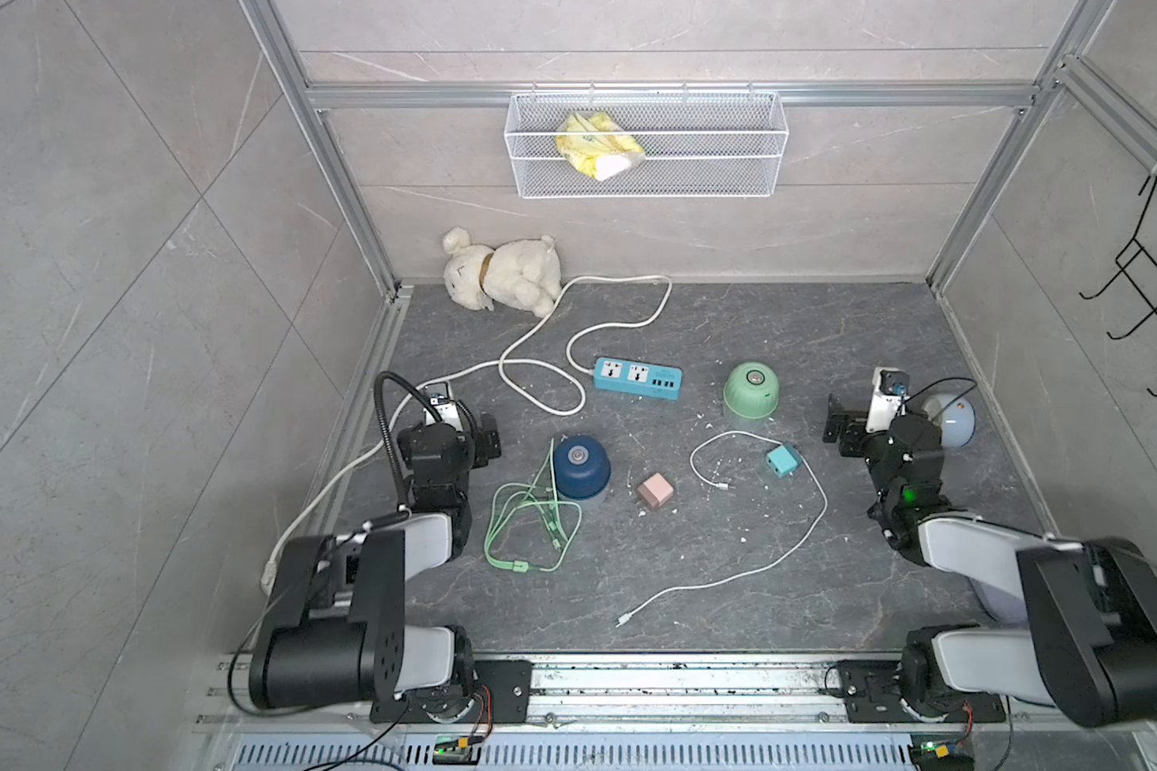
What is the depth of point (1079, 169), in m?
0.90
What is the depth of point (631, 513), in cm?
90.9
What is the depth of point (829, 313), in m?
1.18
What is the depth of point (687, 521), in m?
0.90
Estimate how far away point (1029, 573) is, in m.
0.47
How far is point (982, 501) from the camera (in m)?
0.92
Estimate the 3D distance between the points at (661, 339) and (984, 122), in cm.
68.4
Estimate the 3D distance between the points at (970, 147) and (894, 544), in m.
0.74
